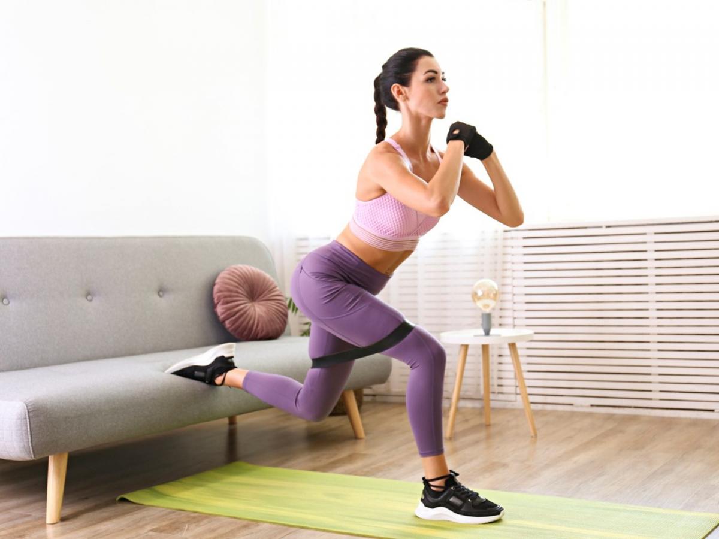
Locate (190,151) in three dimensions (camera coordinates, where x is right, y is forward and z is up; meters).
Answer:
(-0.86, 4.39, 0.60)

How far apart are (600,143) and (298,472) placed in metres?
2.24

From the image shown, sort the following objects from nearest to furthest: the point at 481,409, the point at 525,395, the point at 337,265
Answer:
the point at 337,265 < the point at 525,395 < the point at 481,409

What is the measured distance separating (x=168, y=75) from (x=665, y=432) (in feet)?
9.34

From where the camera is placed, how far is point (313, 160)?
15.5ft

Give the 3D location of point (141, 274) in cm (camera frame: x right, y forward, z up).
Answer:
(-88, 347, -2)

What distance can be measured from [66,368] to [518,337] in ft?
5.70

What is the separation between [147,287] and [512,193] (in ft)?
5.67

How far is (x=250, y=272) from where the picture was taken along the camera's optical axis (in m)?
3.79

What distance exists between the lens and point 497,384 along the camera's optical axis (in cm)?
425

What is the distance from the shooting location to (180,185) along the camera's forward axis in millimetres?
4320

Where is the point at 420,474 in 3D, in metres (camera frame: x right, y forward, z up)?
(0.21, 2.91, -0.70)

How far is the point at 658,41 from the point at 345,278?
249 cm

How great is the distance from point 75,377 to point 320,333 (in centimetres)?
79

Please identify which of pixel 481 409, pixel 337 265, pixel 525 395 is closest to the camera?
pixel 337 265

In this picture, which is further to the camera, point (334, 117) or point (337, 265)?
point (334, 117)

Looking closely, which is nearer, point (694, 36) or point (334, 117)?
point (694, 36)

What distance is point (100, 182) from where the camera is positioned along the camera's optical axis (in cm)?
388

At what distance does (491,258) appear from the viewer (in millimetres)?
4211

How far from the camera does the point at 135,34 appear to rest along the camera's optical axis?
4.09m

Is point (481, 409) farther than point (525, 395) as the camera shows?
Yes

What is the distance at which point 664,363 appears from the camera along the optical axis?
3.90 metres

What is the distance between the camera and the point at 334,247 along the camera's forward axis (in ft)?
7.66
